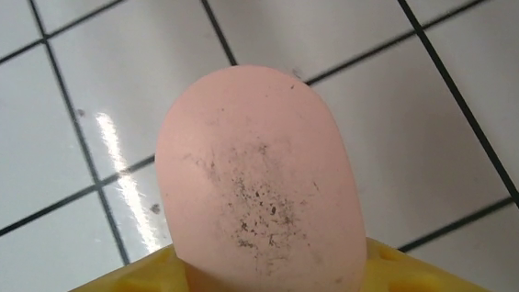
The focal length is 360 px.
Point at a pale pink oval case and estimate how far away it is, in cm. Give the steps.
Location: (257, 184)
Endpoints: (169, 226), (354, 180)
Span in pixels = √((354 - 169)² + (226 - 180)²) = 191 px
Real span ≈ 3.9 cm
Distance from the camera = focal length · real span / span in pixels = 360 · 3.9 / 191 = 7.4 cm
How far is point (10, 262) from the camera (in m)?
0.207
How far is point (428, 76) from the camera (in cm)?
19.4
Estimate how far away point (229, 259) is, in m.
0.073
